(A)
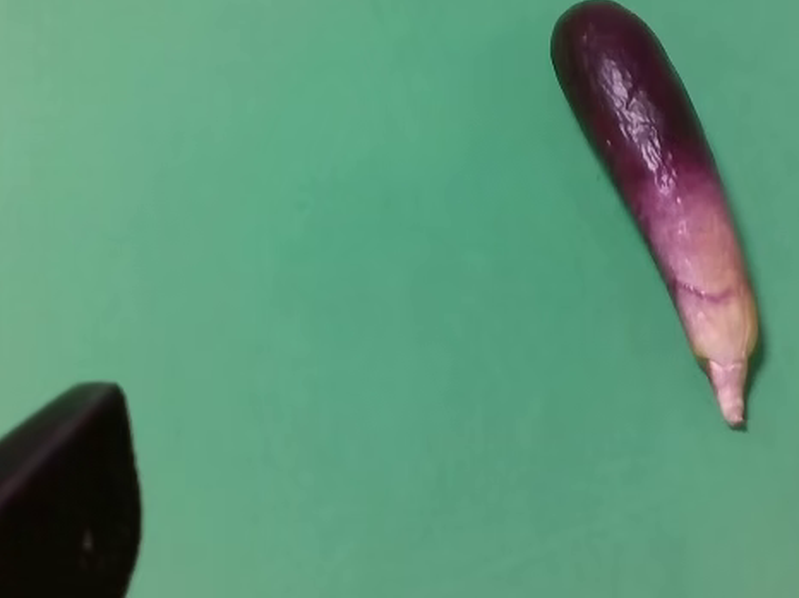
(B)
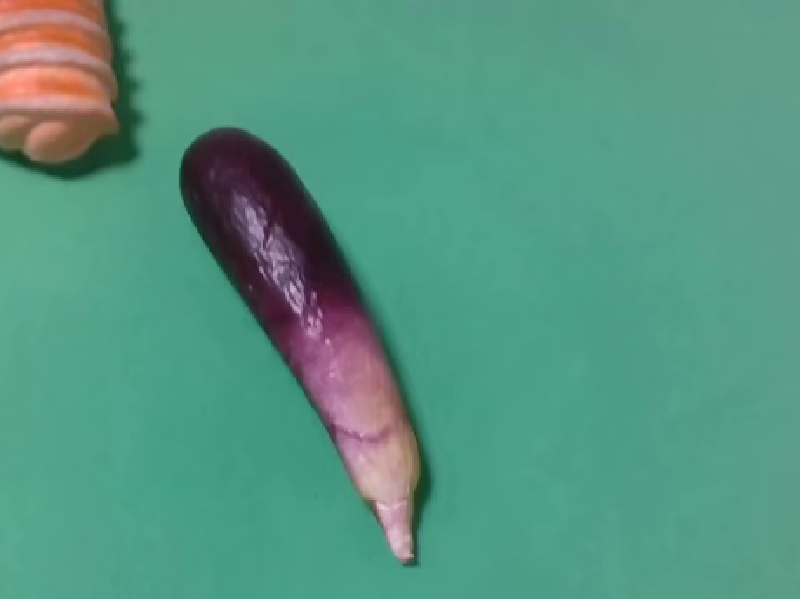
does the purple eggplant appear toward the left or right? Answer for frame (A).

right

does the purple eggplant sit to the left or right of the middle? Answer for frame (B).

left

